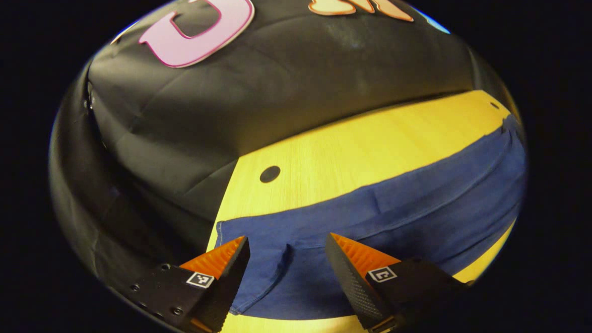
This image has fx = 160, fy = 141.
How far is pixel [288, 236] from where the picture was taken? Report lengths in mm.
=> Approx. 221 millimetres
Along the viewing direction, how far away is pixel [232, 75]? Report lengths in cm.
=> Approx. 32.3 centimetres
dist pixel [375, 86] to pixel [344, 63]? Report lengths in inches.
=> Approx. 4.6 inches
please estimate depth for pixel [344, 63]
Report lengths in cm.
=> Approx. 31.6 centimetres
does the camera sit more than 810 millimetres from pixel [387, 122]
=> No
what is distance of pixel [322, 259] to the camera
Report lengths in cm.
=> Approx. 17.4 centimetres
